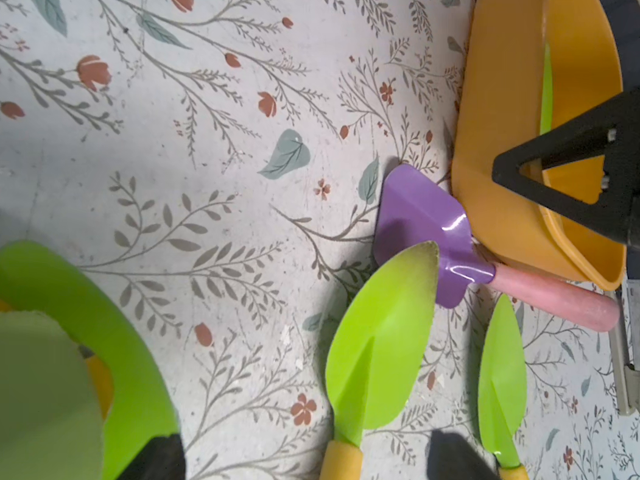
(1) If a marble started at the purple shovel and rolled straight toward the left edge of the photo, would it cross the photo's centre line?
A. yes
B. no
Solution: A
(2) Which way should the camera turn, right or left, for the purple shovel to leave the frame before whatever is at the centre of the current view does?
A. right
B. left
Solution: B
